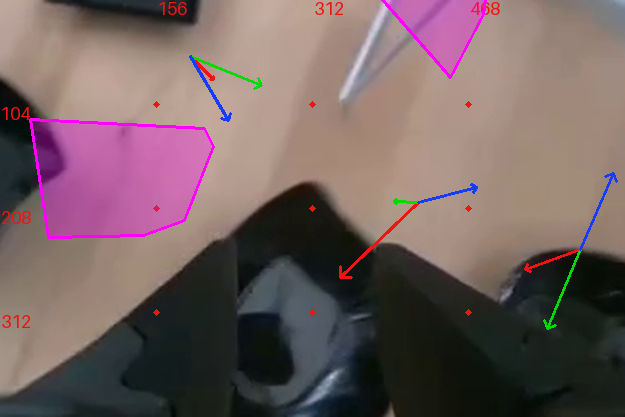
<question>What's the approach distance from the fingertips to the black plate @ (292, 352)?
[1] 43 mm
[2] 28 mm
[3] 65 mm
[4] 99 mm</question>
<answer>[4]</answer>
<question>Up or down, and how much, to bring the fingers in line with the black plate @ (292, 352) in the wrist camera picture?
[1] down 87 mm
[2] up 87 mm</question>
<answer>[1]</answer>
